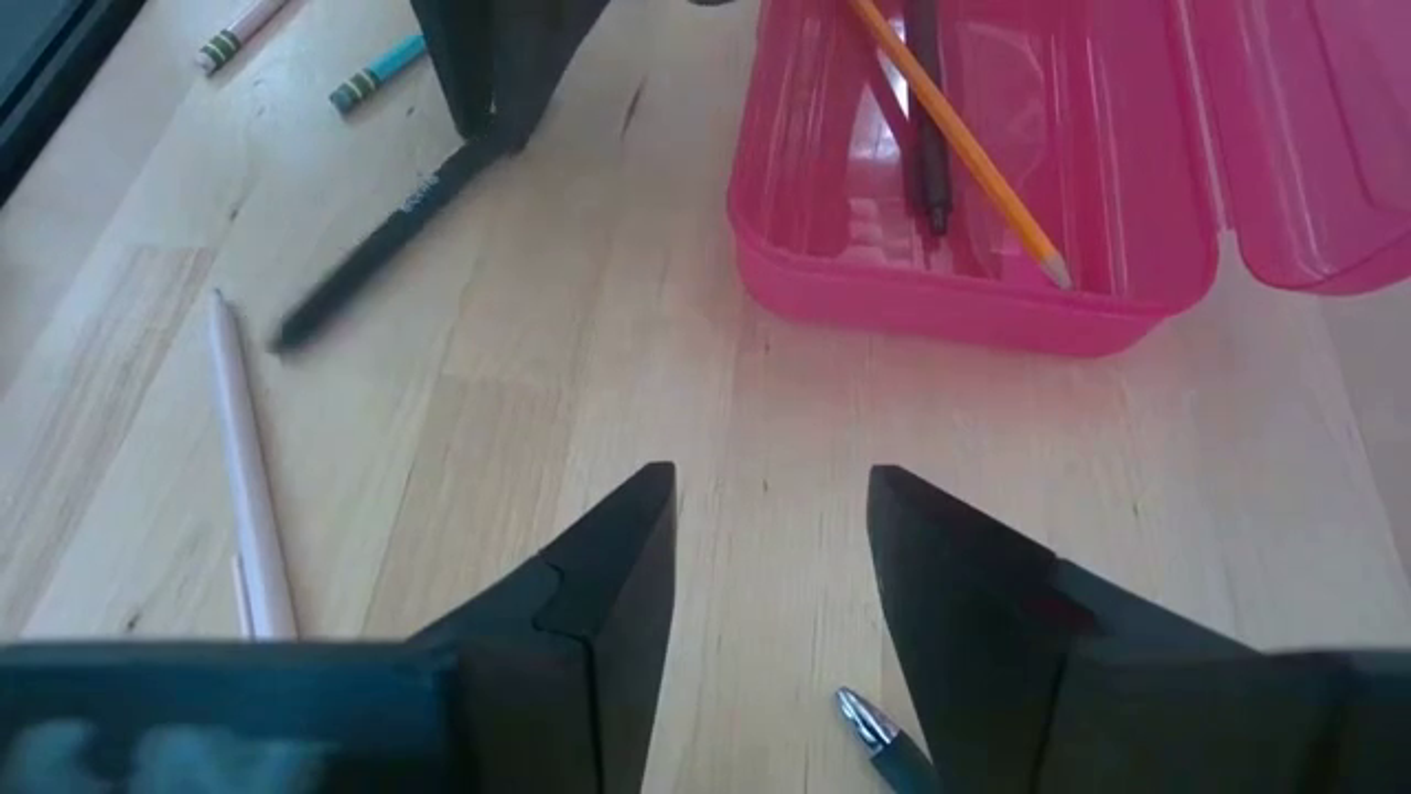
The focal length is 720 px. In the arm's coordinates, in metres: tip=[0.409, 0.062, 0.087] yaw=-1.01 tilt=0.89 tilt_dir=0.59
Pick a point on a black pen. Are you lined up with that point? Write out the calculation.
Black pen: at (364, 263)
Spot straight below the gripper: (754, 640)
Error right in the picture ≈ -0.130 m
Error up in the picture ≈ 0.124 m
Picture right, in the arm's axes = (cos(yaw), sin(yaw)) = (cos(-1.01), sin(-1.01)) = (0.532, -0.847)
Picture up, in the arm's axes = (-sin(yaw), cos(yaw)) = (0.847, 0.532)
Move = error right × picture right + error up × picture up = -0.130 × (0.532, -0.847) + 0.124 × (0.847, 0.532) = (0.036, 0.176) m
New position = tip + move = (0.409, 0.062) + (0.036, 0.176) = (0.445, 0.238) m
Distance to move = √(0.036² + 0.176²) = 0.180 m
Lined up (within 0.02 m)? 0.180 ≥ 0.02, so no
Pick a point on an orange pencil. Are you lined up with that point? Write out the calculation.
Orange pencil: at (942, 113)
Spot straight below the gripper: (754, 640)
Error right in the picture ≈ 0.072 m
Error up in the picture ≈ 0.175 m
Picture right, in the arm's axes = (cos(yaw), sin(yaw)) = (cos(-1.01), sin(-1.01)) = (0.532, -0.847)
Picture up, in the arm's axes = (-sin(yaw), cos(yaw)) = (0.847, 0.532)
Move = error right × picture right + error up × picture up = 0.072 × (0.532, -0.847) + 0.175 × (0.847, 0.532) = (0.187, 0.032) m
New position = tip + move = (0.409, 0.062) + (0.187, 0.032) = (0.596, 0.094) m
Distance to move = √(0.187² + 0.032²) = 0.190 m
Lined up (within 0.02 m)? 0.190 ≥ 0.02, so no
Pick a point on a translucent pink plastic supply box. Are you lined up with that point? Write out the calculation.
Translucent pink plastic supply box: at (1182, 120)
Spot straight below the gripper: (754, 640)
Error right in the picture ≈ 0.156 m
Error up in the picture ≈ 0.171 m
Picture right, in the arm's axes = (cos(yaw), sin(yaw)) = (cos(-1.01), sin(-1.01)) = (0.532, -0.847)
Picture up, in the arm's axes = (-sin(yaw), cos(yaw)) = (0.847, 0.532)
Move = error right × picture right + error up × picture up = 0.156 × (0.532, -0.847) + 0.171 × (0.847, 0.532) = (0.228, -0.041) m
New position = tip + move = (0.409, 0.062) + (0.228, -0.041) = (0.637, 0.021) m
Distance to move = √(0.228² + (-0.041)²) = 0.232 m
Lined up (within 0.02 m)? 0.232 ≥ 0.02, so no
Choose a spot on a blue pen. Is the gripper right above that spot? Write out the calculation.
Blue pen: at (360, 87)
Spot straight below the gripper: (754, 640)
Error right in the picture ≈ -0.149 m
Error up in the picture ≈ 0.207 m
Picture right, in the arm's axes = (cos(yaw), sin(yaw)) = (cos(-1.01), sin(-1.01)) = (0.532, -0.847)
Picture up, in the arm's axes = (-sin(yaw), cos(yaw)) = (0.847, 0.532)
Move = error right × picture right + error up × picture up = -0.149 × (0.532, -0.847) + 0.207 × (0.847, 0.532) = (0.096, 0.236) m
New position = tip + move = (0.409, 0.062) + (0.096, 0.236) = (0.505, 0.298) m
Distance to move = √(0.096² + 0.236²) = 0.255 m
Lined up (within 0.02 m)? 0.255 ≥ 0.02, so no
